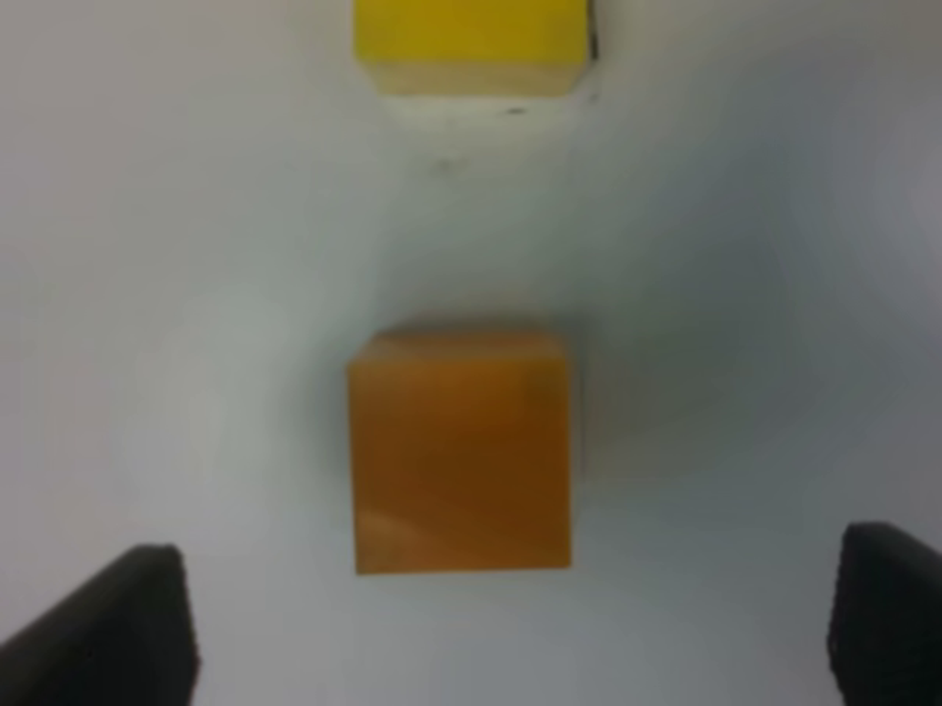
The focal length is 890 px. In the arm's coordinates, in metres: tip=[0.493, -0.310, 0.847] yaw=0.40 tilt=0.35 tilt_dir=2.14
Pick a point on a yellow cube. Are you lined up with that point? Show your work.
Yellow cube: at (420, 47)
Going straight down, the gripper lands at: (493, 500)
Offset right in the image ≈ -0.014 m
Offset up in the image ≈ 0.082 m
Image right, in the arm's axes = (cos(yaw), sin(yaw)) = (cos(0.40), sin(0.40)) = (0.921, 0.389)
Image up, in the arm's axes = (-sin(yaw), cos(yaw)) = (-0.389, 0.921)
Move = offset right * image right + offset up * image up = -0.014 * (0.921, 0.389) + 0.082 * (-0.389, 0.921) = (-0.045, 0.070) m
New position = tip + move = (0.493, -0.310) + (-0.045, 0.070) = (0.448, -0.240) m
Length of the move = sqrt((-0.045)^2 + 0.070^2) = 0.083 m
Lined up (within 0.02 m)? 0.083 >= 0.02, so no
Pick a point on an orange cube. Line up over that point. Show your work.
Orange cube: at (459, 415)
Going straight down, the gripper lands at: (493, 500)
Offset right in the image ≈ -0.006 m
Offset up in the image ≈ 0.016 m
Image right, in the arm's axes = (cos(yaw), sin(yaw)) = (cos(0.40), sin(0.40)) = (0.921, 0.389)
Image up, in the arm's axes = (-sin(yaw), cos(yaw)) = (-0.389, 0.921)
Move = offset right * image right + offset up * image up = -0.006 * (0.921, 0.389) + 0.016 * (-0.389, 0.921) = (-0.012, 0.012) m
New position = tip + move = (0.493, -0.310) + (-0.012, 0.012) = (0.481, -0.298) m
Length of the move = sqrt((-0.012)^2 + 0.012^2) = 0.017 m
Lined up before moving (within 0.02 m)? 0.017 < 0.02, so yes
